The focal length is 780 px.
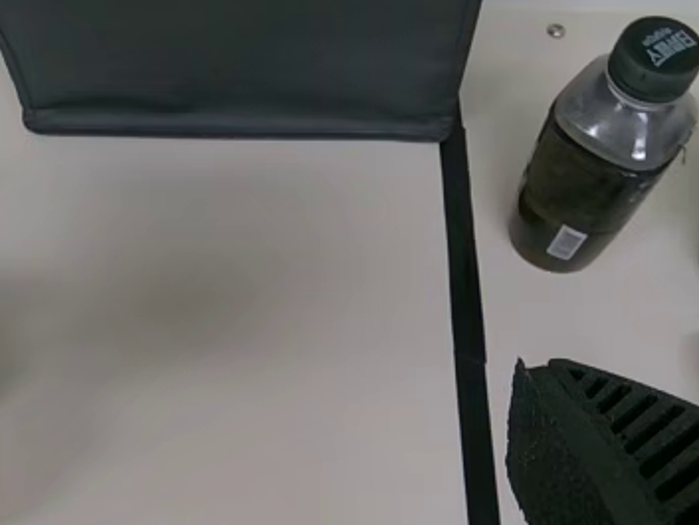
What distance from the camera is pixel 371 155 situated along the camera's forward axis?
55.6cm

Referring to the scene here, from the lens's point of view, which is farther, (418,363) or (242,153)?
(242,153)

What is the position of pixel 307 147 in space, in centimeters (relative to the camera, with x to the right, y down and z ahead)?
(-3.0, -8.0, 55.6)

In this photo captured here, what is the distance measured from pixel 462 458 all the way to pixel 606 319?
137 mm

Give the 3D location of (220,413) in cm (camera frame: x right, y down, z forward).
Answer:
(-7.6, 8.9, 45.1)

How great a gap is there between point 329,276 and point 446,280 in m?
0.076

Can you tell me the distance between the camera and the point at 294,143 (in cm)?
55.6

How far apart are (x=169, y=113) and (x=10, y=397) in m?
0.220

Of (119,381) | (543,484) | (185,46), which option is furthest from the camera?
(185,46)

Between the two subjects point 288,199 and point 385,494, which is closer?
point 385,494

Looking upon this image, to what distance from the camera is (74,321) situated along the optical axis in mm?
473

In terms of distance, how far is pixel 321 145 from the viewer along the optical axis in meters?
0.558

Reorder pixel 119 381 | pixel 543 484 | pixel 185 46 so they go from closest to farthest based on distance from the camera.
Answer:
pixel 543 484
pixel 119 381
pixel 185 46

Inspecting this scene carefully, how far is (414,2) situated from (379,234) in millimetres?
144

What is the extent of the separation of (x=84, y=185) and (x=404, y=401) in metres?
0.260

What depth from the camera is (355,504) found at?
0.430 m

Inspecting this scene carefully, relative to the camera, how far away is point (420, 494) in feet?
1.434

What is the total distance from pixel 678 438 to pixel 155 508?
37.9 cm

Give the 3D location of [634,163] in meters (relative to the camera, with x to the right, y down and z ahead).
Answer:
(0.147, -0.050, 0.419)

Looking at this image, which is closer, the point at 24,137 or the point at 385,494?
the point at 385,494

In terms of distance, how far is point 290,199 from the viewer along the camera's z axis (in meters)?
0.532

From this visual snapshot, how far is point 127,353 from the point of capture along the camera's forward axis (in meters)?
0.465

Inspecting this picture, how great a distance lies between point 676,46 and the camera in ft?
1.283
